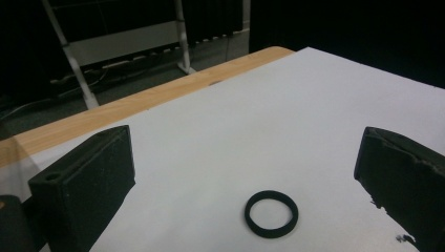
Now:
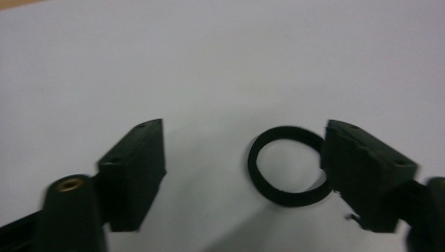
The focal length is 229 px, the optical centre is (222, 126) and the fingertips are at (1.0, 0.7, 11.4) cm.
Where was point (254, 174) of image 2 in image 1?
[249, 221]
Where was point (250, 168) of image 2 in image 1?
[246, 218]
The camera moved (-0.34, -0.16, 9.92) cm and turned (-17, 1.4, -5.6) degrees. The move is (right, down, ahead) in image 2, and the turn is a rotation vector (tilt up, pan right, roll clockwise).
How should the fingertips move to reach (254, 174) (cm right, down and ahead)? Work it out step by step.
Match in image 1: (249, 221)
Lens distortion: small
Corrected for the turn = (249, 221) rotated by (17, -1.4, 5.6) degrees = (236, 150)
Disparity in y = 150 - 174 = -24 px
Pixels from centre = 150 - 126 = 24 px
Depth = (focal length * move down - pixels from centre * move ahead) / disparity = (229 * (-0.16) - 24 * 9.92) / (-24) = (-36.64 - 238.08) / (-24) = -274.72 / (-24) = 11.4 cm
Right of the camera = (x - centre x) * depth / focal length = (254 - 222) * 11.4 / 229 = 1.6 cm
Down from the camera = (y - centre y) * depth / focal length = (174 - 126) * 11.4 / 229 = 2.4 cm
From the fingertips = (right, down, depth) - fingertips = (1.6, 2.4, 11.4) - (1.0, 0.7, 11.4) = (0.6, 1.7, 0.0) cm
Would closing now pinch that exact spot? maybe
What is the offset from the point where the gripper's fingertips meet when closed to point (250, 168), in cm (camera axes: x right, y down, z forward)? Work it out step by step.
Match in image 1: (246, 218)
Lens distortion: small
Corrected for the turn = (246, 218) rotated by (17, -1.4, 5.6) degrees = (234, 147)
Disparity in y = 147 - 168 = -21 px
Pixels from centre = 147 - 126 = 21 px
Depth = (focal length * move down - pixels from centre * move ahead) / disparity = (229 * (-0.16) - 21 * 9.92) / (-21) = (-36.64 - 208.32) / (-21) = -244.96 / (-21) = 11.7 cm
Right of the camera = (x - centre x) * depth / focal length = (250 - 222) * 11.7 / 229 = 1.4 cm
Down from the camera = (y - centre y) * depth / focal length = (168 - 126) * 11.7 / 229 = 2.1 cm
From the fingertips = (right, down, depth) - fingertips = (1.4, 2.1, 11.7) - (1.0, 0.7, 11.4) = (0.4, 1.4, 0.3) cm
Would closing now pinch that exact spot? maybe
